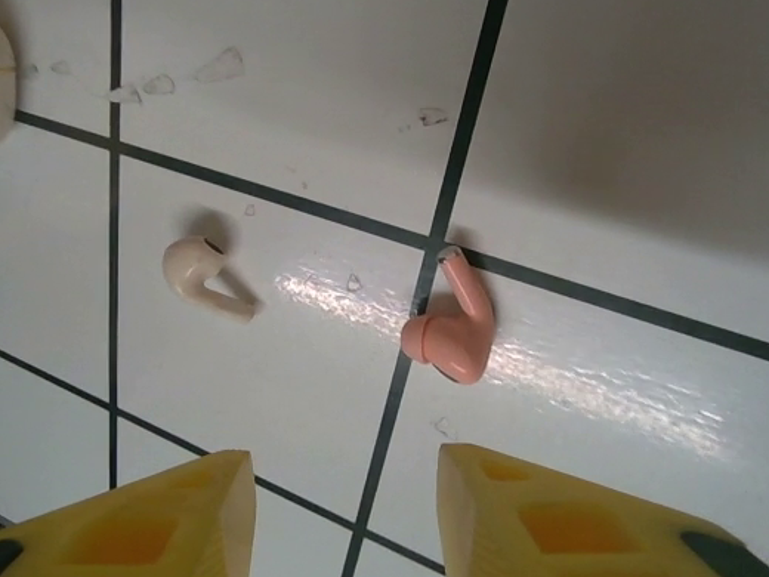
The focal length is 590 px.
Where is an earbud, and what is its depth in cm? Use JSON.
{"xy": [454, 333], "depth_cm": 13.9}
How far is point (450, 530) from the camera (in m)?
0.082
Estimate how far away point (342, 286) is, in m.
0.158
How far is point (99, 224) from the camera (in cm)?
18.7
